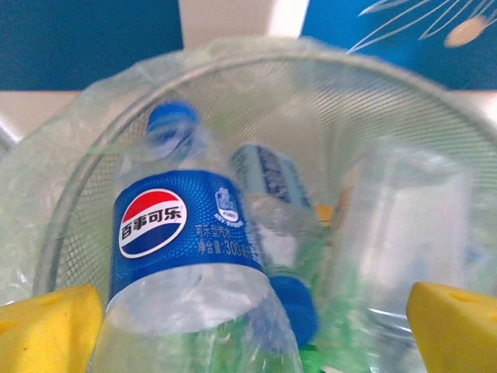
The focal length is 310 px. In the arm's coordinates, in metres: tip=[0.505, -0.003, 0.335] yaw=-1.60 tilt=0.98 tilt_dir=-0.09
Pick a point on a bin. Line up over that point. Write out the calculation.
Bin: at (349, 100)
Where the gripper would land: (246, 313)
Error right in the picture: about 0.073 m
Error up in the picture: about 0.141 m
Picture right, in the arm's axes = (cos(yaw), sin(yaw)) = (cos(-1.60), sin(-1.60)) = (-0.029, -1.000)
Picture up, in the arm's axes = (-sin(yaw), cos(yaw)) = (1.000, -0.029)
Move = error right * picture right + error up * picture up = 0.073 * (-0.029, -1.000) + 0.141 * (1.000, -0.029) = (0.139, -0.077) m
Goal = tip + move = (0.505, -0.003) + (0.139, -0.077) = (0.644, -0.080) m
Length of the move = sqrt(0.139^2 + (-0.077)^2) = 0.159 m
Lined up already (within 0.02 m)? 0.159 >= 0.02, so no
